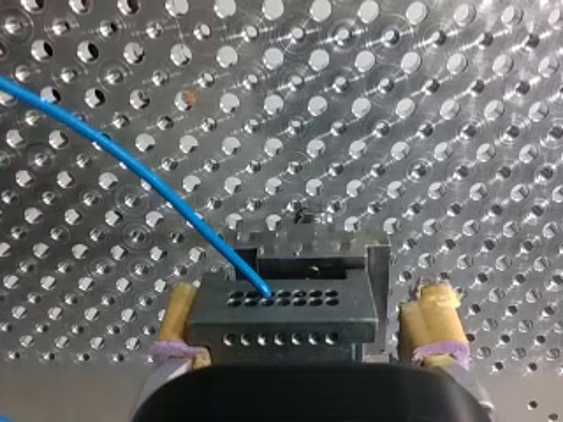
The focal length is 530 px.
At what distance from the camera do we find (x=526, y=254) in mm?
275

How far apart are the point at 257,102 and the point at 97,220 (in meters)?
0.104

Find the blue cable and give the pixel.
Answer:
(113, 146)

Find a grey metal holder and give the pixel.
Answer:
(314, 252)

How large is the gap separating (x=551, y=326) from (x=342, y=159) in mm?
157

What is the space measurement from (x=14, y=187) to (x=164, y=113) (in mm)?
86

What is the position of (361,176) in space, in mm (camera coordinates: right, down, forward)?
(40, -17, 262)

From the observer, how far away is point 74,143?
0.854 feet

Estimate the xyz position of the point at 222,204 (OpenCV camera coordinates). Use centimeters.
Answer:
(-3.0, -0.3, 27.1)

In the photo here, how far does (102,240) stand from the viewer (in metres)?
0.282

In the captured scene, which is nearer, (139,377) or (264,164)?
(264,164)

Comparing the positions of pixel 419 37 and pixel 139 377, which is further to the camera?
pixel 139 377

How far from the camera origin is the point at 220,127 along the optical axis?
0.835 feet

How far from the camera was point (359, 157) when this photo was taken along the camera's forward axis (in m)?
0.258

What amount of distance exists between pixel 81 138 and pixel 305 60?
0.369 feet

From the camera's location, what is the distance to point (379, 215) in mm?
270

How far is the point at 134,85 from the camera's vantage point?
247 mm

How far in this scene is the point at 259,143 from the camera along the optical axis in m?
0.257

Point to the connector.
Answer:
[284,320]
